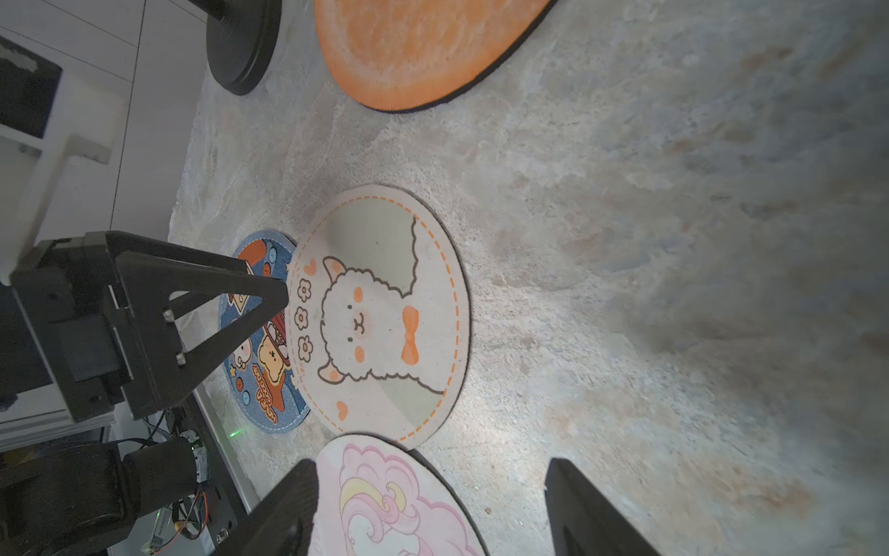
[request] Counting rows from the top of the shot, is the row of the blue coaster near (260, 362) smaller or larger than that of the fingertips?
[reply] smaller
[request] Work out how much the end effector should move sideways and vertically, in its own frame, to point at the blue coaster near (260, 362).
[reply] left by 17.5 cm, down by 11.3 cm
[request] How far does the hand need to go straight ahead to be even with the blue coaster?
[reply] 18.7 cm
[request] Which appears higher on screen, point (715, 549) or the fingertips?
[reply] the fingertips
